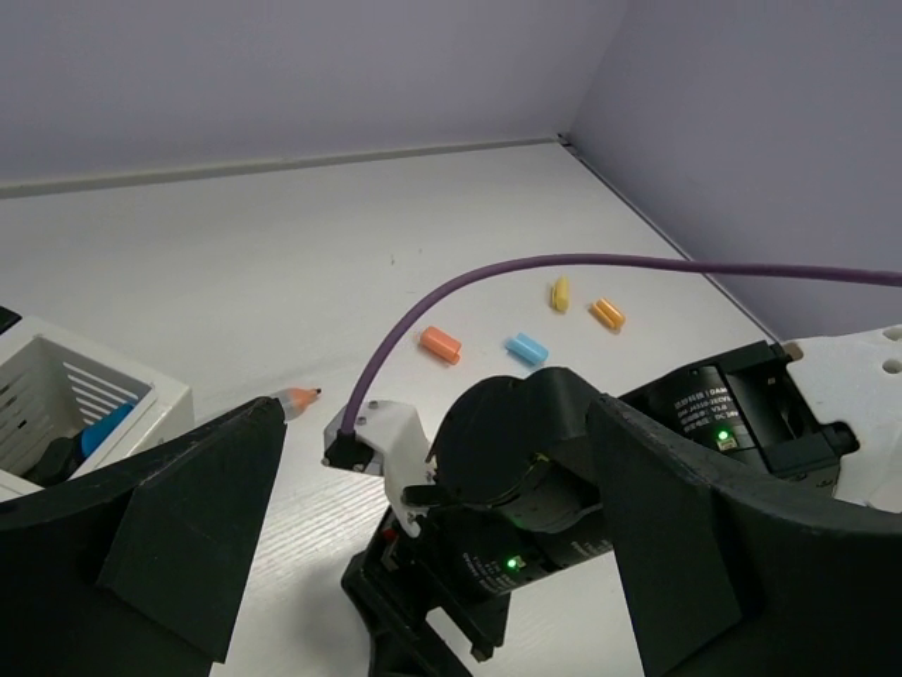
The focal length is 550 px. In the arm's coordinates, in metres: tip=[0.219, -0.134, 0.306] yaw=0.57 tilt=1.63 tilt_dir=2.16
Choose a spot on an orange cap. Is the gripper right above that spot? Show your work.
Orange cap: at (437, 342)
Where the gripper would land: (320, 667)
Gap right in the image ~ 0.069 m
Gap up in the image ~ 0.292 m
Image right, in the arm's axes = (cos(yaw), sin(yaw)) = (cos(0.57), sin(0.57)) = (0.842, 0.540)
Image up, in the arm's axes = (-sin(yaw), cos(yaw)) = (-0.540, 0.842)
Move = gap right * image right + gap up * image up = 0.069 * (0.842, 0.540) + 0.292 * (-0.540, 0.842) = (-0.100, 0.283) m
Goal = tip + move = (0.219, -0.134) + (-0.100, 0.283) = (0.119, 0.149) m
Length of the move = sqrt((-0.100)**2 + 0.283**2) = 0.300 m
Lined up (within 0.02 m)? 0.300 >= 0.02, so no
